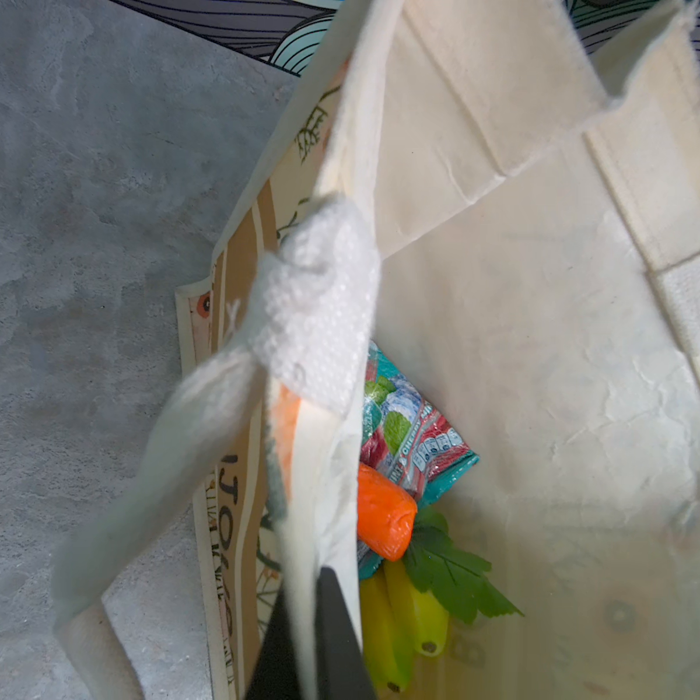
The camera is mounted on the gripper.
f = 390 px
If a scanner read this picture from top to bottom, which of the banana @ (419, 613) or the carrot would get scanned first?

the carrot

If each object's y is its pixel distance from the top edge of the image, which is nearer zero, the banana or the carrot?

the carrot

